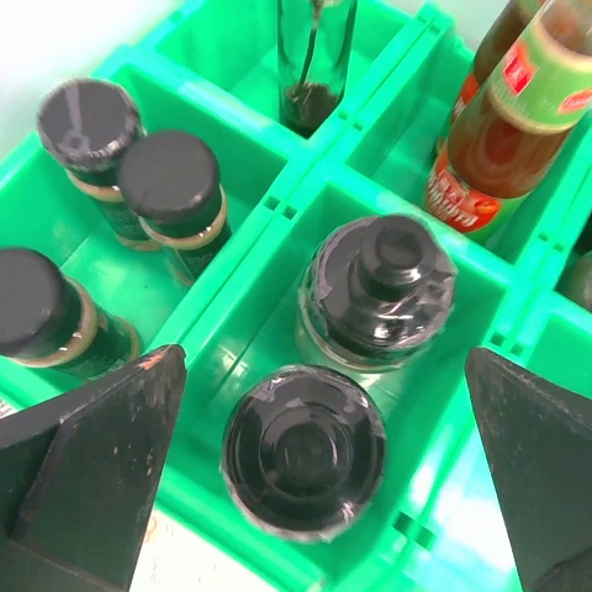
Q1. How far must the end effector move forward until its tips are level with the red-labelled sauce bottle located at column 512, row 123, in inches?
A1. 4.1 in in the pointing direction.

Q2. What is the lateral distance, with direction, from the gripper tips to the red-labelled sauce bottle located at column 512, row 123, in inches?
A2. Best guess: 3.0 in right.

